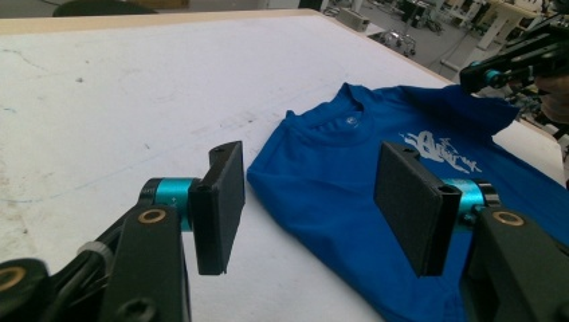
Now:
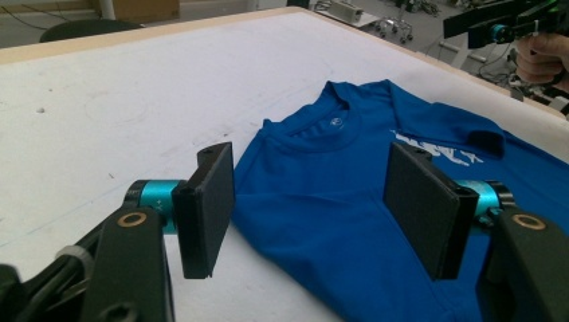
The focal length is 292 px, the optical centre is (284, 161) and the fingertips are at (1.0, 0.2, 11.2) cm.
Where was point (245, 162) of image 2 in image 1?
[269, 147]
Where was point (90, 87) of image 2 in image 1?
[124, 64]
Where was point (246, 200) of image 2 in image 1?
[271, 180]
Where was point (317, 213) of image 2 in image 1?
[334, 199]
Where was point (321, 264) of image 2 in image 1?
[339, 242]
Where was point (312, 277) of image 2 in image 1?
[331, 252]
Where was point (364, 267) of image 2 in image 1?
[375, 249]
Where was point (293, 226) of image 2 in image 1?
[313, 207]
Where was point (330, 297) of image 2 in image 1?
[346, 270]
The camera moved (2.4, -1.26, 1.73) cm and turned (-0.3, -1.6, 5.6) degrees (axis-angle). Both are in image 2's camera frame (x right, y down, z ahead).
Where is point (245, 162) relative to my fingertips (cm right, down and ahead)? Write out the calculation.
Match in image 1: (269, 147)
Lens distortion: small
Corrected for the turn = (269, 147) rotated by (0.3, 1.6, -5.6) degrees = (276, 147)
Shift in x = 276 - 245 = 31 px
Pixels from centre = 276 - 284 = -8 px
Depth = (focal length * move right - pixels from centre * move ahead) / shift = (292 * 2.4 - (-8) * 1.73) / 31 = (700.8 - (-13.84)) / 31 = 714.64 / 31 = 23.1 cm
Right of the camera = (x - centre x) * depth / focal length = (245 - 284) * 23.1 / 292 = -3.1 cm
Down from the camera = (y - centre y) * depth / focal length = (162 - 161) * 23.1 / 292 = 0.1 cm
Offset = (right, down, depth) - fingertips = (-3.1, 0.1, 23.1) - (1.0, 0.2, 11.2) = (-4.1, -0.1, 11.9) cm
Between the fingers? no
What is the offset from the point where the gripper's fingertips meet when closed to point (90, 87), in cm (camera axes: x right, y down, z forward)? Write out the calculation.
Match in image 1: (124, 64)
Lens distortion: small
Corrected for the turn = (124, 64) rotated by (0.3, 1.6, -5.6) degrees = (126, 79)
Shift in x = 126 - 90 = 36 px
Pixels from centre = 126 - 284 = -158 px
Depth = (focal length * move right - pixels from centre * move ahead) / shift = (292 * 2.4 - (-158) * 1.73) / 36 = (700.8 - (-273.34)) / 36 = 974.14 / 36 = 27.1 cm
Right of the camera ≈ -18.2 cm
Down from the camera ≈ -6.9 cm
Offset = (right, down, depth) - fingertips = (-18.2, -6.9, 27.1) - (1.0, 0.2, 11.2) = (-19.2, -7.1, 15.9) cm
Between the fingers? no
